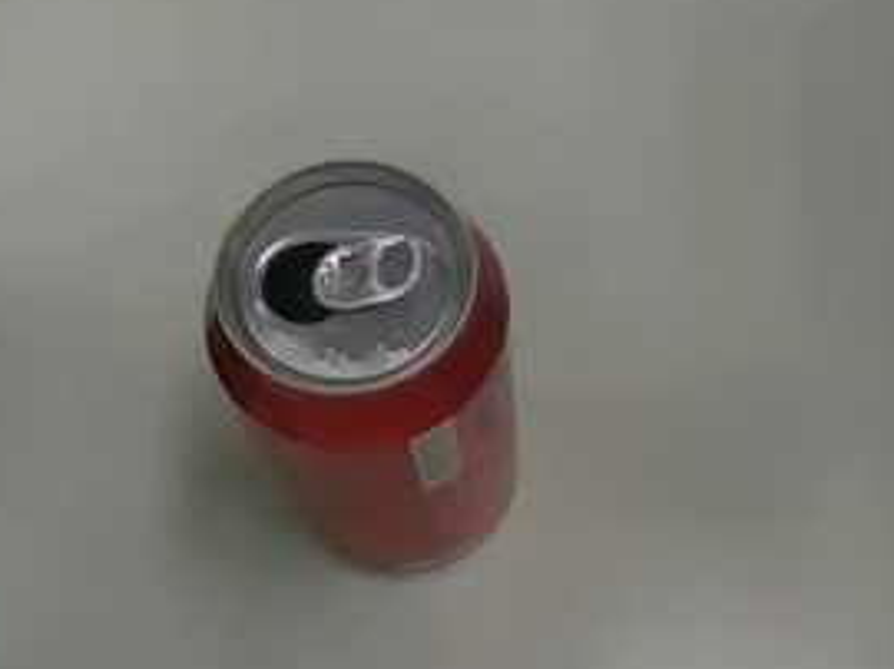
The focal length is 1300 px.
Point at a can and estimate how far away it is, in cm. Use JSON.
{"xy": [362, 369], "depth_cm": 26.7}
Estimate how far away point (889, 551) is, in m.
0.386
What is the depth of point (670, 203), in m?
0.423
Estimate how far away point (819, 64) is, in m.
0.443
